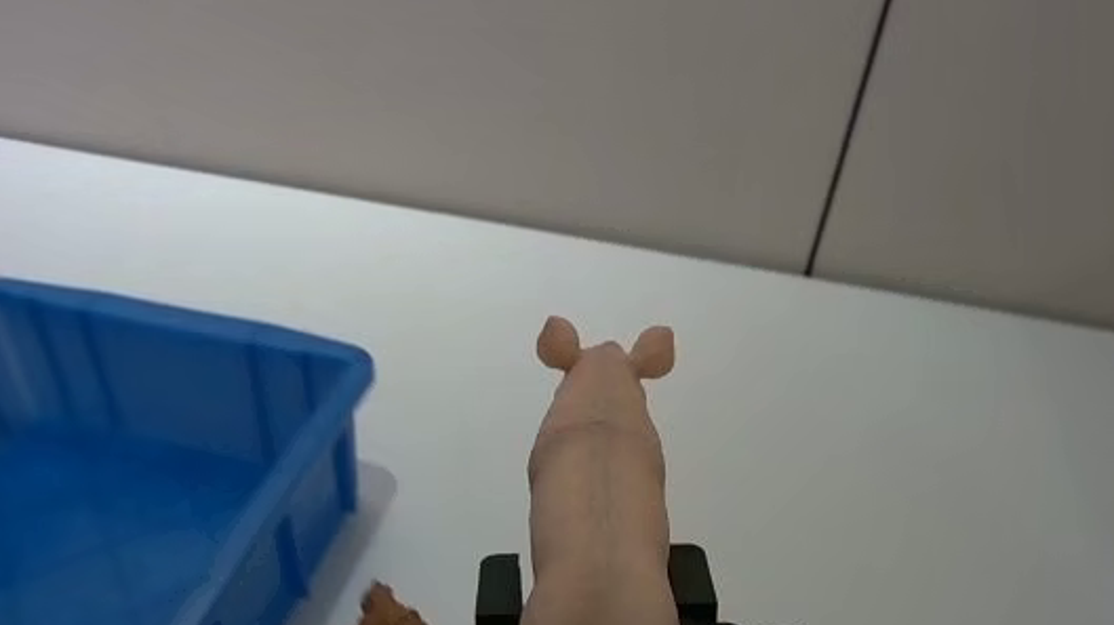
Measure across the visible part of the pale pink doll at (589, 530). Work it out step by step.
True span: about 2.7 cm
Edge pixels: (529, 527), (668, 535)
Span in pixels = sqrt((668 - 529)^2 + (535 - 527)^2) = 139 px
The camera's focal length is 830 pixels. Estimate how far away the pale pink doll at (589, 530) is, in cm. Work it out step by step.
Distance from the camera = focal length * true span / span in pixels = 830 * 2.7 / 139 = 16.1 cm
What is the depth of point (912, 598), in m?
0.348
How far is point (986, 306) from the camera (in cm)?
55.5
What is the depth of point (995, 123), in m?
0.486
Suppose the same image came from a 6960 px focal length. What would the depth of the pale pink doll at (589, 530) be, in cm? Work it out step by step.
Distance from the camera = focal length * true span / span in pixels = 6960 * 2.7 / 139 = 135.2 cm
